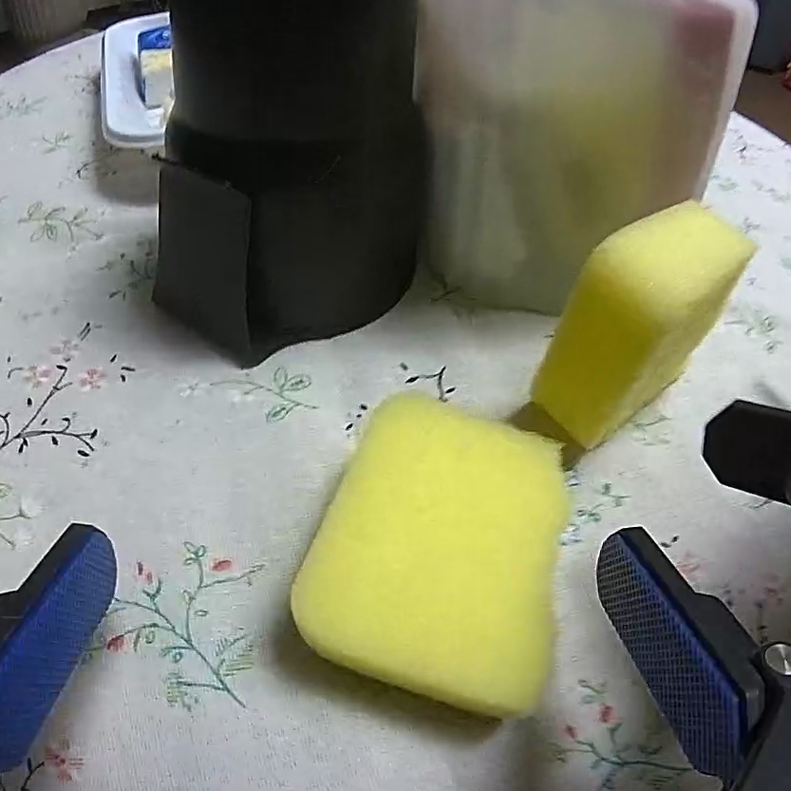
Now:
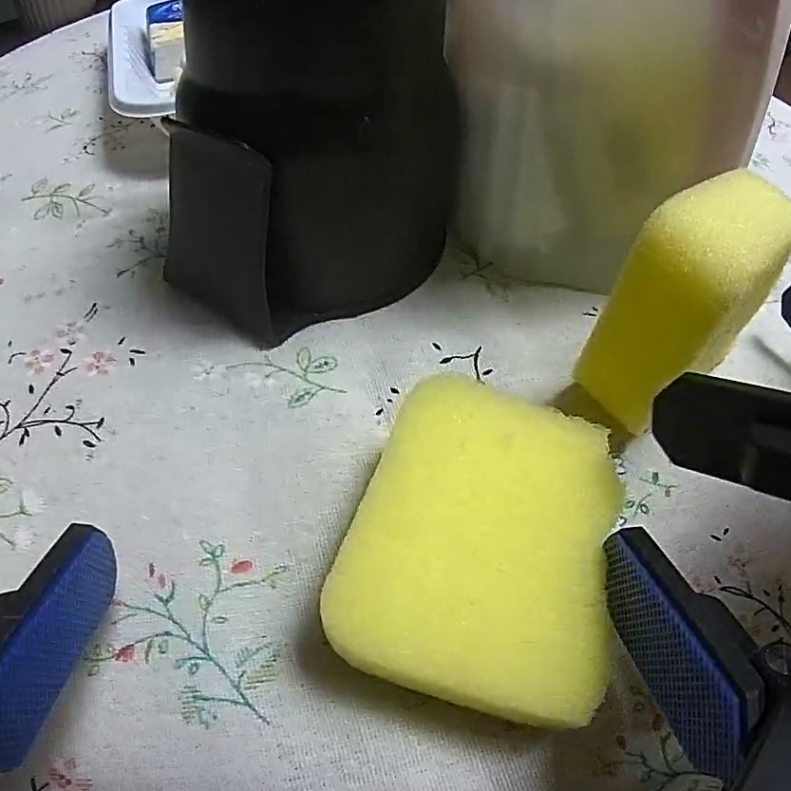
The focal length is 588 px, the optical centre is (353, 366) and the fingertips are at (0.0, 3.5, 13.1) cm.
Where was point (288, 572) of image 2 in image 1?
[263, 570]
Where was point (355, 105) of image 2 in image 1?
[328, 147]
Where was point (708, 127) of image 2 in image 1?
[661, 161]
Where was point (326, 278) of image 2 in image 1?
[302, 303]
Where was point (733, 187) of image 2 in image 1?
[678, 220]
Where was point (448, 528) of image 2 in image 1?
[410, 532]
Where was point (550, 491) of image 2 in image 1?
[504, 499]
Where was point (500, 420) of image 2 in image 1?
[459, 434]
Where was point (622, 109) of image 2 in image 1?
[579, 146]
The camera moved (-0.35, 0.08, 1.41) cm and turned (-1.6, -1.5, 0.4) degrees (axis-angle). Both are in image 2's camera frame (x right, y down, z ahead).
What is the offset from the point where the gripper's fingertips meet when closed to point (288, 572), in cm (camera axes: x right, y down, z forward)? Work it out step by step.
In image 1: (263, 570)
Lens distortion: too large to triangulate
Depth ≈ 12.5 cm
Right of the camera ≈ -1.5 cm
Down from the camera ≈ 4.6 cm
From the fingertips = (right, down, depth) − fingertips = (-1.5, 4.6, 12.5) − (0.0, 3.5, 13.1) = (-1.5, 1.1, -0.6) cm
If I closed now, would that point be between the fingertips? yes
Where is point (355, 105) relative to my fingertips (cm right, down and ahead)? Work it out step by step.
In image 1: (328, 147)
Lens distortion: too large to triangulate
Depth ≈ 12.7 cm
Right of the camera ≈ 0.1 cm
Down from the camera ≈ -6.0 cm
From the fingertips = (right, down, depth) − fingertips = (0.1, -6.0, 12.7) − (0.0, 3.5, 13.1) = (0.1, -9.5, -0.4) cm
If I closed now, would that point be between the fingertips? no
